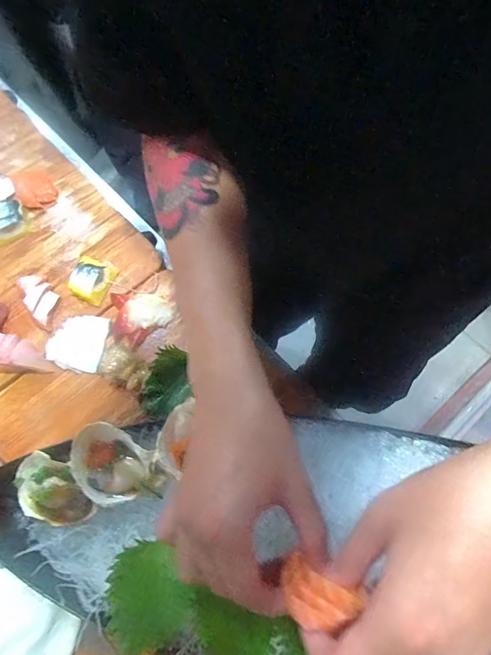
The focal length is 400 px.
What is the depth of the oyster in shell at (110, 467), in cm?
32.6
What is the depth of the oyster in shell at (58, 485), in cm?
32.5
